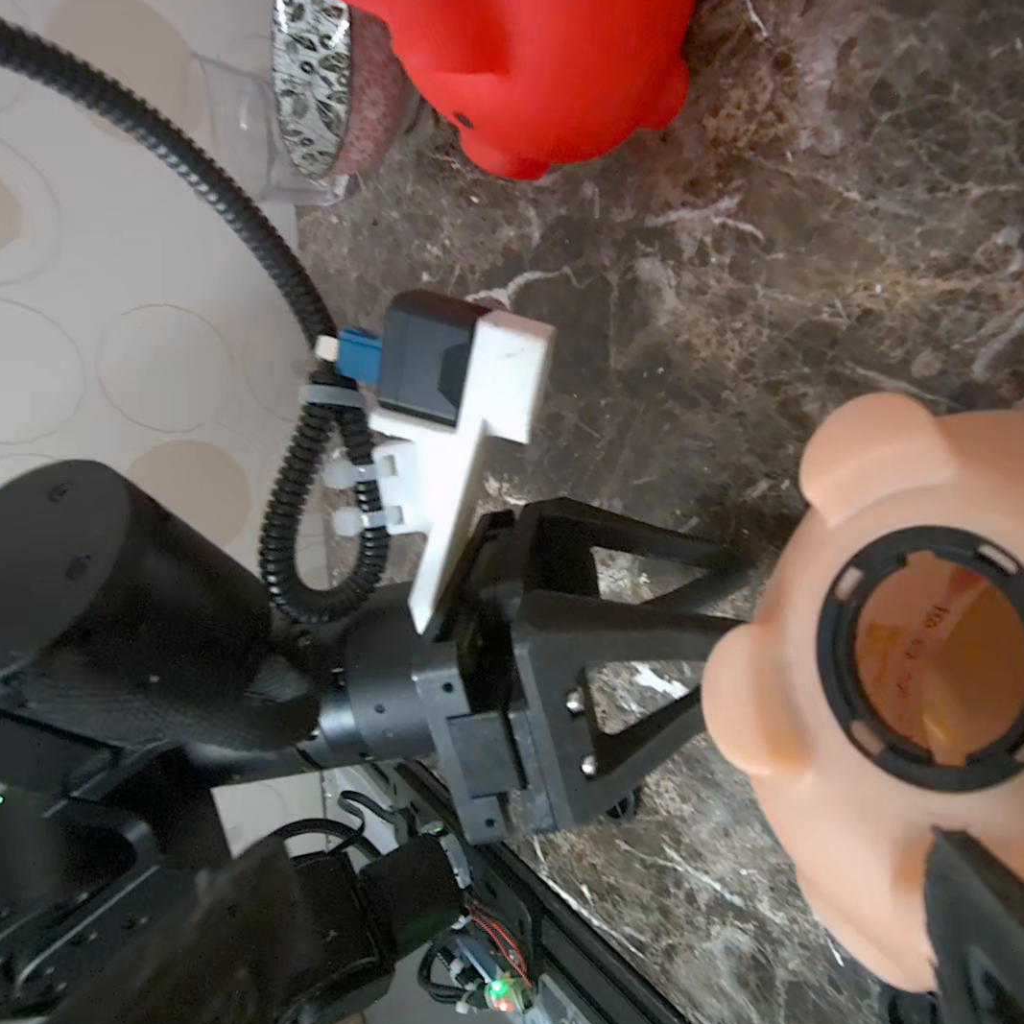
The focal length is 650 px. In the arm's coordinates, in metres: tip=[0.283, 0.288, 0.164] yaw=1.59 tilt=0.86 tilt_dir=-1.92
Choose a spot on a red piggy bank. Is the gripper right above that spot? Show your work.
Red piggy bank: pixel (538, 24)
Where the gripper would land: (754, 774)
Gap right in the image ≈ -0.112 m
Gap up in the image ≈ 0.163 m
Image right, in the arm's axes = (cos(yaw), sin(yaw)) = (cos(1.59), sin(1.59)) = (-0.019, 1.000)
Image up, in the arm's axes = (-sin(yaw), cos(yaw)) = (-1.000, -0.019)
Move = gap right × image right + gap up × image up = -0.112 × (-0.019, 1.000) + 0.163 × (-1.000, -0.019) = (-0.161, -0.115) m
Goal = tip + move = (0.283, 0.288) + (-0.161, -0.115) = (0.122, 0.173) m
Length of the move = √((-0.161)² + (-0.115)²) = 0.198 m
Lined up (within 0.02 m)? 0.198 ≥ 0.02, so no
